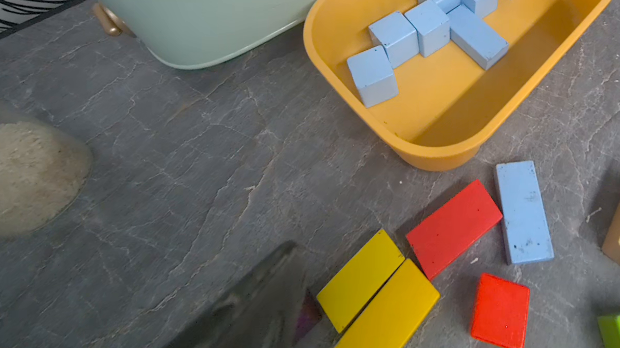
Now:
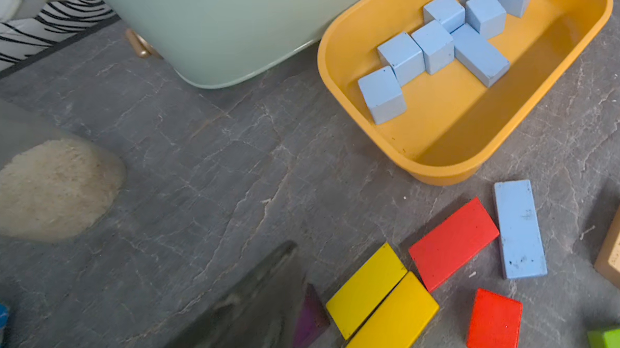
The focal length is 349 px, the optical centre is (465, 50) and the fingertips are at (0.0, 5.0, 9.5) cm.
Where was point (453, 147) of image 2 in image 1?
[451, 128]
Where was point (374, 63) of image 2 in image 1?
[365, 43]
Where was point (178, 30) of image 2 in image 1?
[151, 0]
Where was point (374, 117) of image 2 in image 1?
[364, 100]
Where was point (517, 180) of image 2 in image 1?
[519, 161]
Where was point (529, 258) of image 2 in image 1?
[534, 241]
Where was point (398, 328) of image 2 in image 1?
[396, 319]
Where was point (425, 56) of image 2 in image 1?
[420, 37]
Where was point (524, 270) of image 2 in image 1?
[530, 255]
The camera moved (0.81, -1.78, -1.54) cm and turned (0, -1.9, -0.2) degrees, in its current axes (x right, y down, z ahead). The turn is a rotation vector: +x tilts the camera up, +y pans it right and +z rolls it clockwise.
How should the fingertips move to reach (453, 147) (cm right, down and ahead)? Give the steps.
In image 1: (451, 128)
Lens distortion: small, but non-square pixels can throw off triangulation
Estimated depth ≈ 29.4 cm
Right of the camera ≈ -0.9 cm
Down from the camera ≈ 7.6 cm
Offset = (right, down, depth) - fingertips = (-0.9, 7.6, 29.4) - (0.0, 5.0, 9.5) = (-0.9, 2.6, 19.9) cm
Between the fingers? no
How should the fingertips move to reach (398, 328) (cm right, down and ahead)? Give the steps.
In image 1: (396, 319)
Lens distortion: small, but non-square pixels can throw off triangulation
Estimated depth ≈ 21.9 cm
Right of the camera ≈ -4.2 cm
Down from the camera ≈ 16.4 cm
Offset = (right, down, depth) - fingertips = (-4.2, 16.4, 21.9) - (0.0, 5.0, 9.5) = (-4.2, 11.4, 12.4) cm
Between the fingers? no
